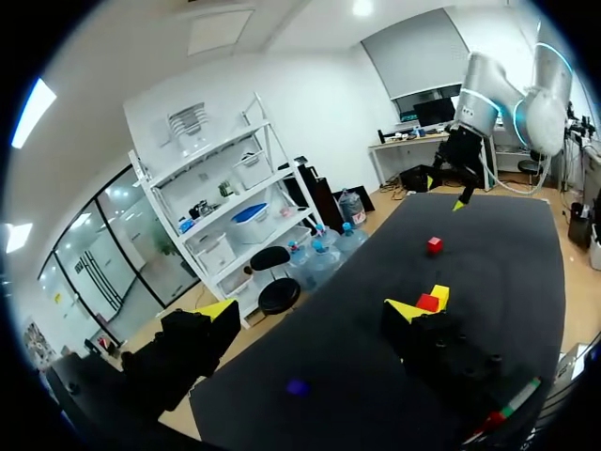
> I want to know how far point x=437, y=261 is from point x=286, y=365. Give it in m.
It's about 0.461m.
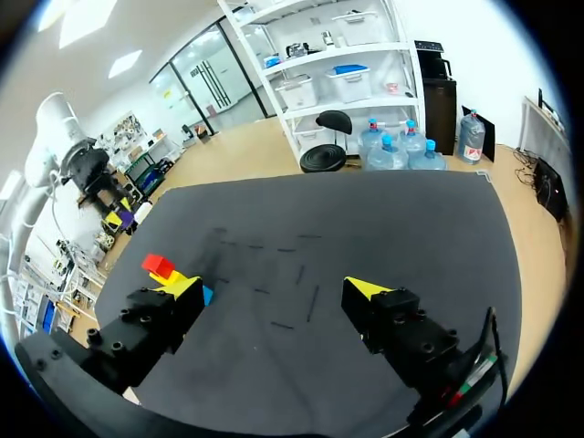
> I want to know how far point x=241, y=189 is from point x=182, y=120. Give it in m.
It's about 4.617m.
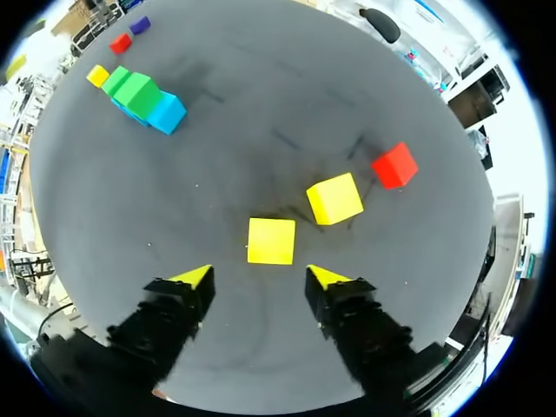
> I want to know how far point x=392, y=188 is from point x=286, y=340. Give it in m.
It's about 0.182m.
